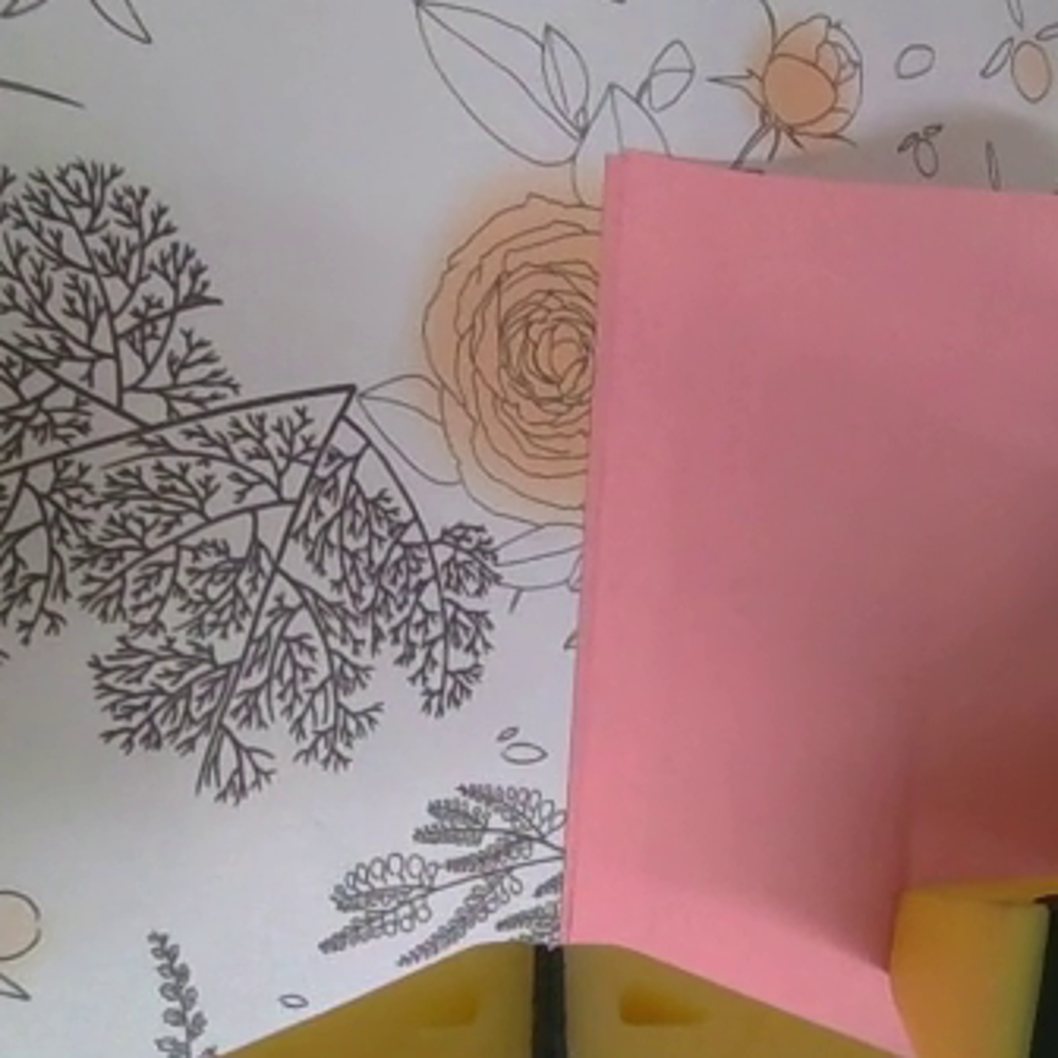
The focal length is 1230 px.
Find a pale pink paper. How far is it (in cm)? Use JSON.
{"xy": [883, 407], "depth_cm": 16.8}
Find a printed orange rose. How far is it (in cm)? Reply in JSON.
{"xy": [511, 313], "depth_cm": 15.0}
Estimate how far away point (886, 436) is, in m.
0.168
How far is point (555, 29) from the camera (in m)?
0.152
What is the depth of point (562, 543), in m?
0.155
